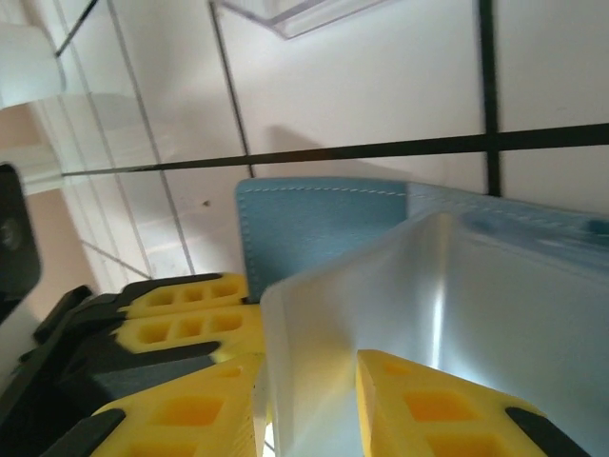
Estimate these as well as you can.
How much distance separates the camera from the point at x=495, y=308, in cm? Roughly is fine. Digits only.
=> 9
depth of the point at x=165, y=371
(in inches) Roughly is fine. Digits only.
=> 4
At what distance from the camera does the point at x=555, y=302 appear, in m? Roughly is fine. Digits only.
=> 0.08
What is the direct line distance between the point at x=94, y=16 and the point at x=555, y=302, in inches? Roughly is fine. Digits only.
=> 11
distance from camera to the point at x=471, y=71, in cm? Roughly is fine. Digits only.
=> 8
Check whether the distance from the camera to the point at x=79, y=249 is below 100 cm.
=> yes
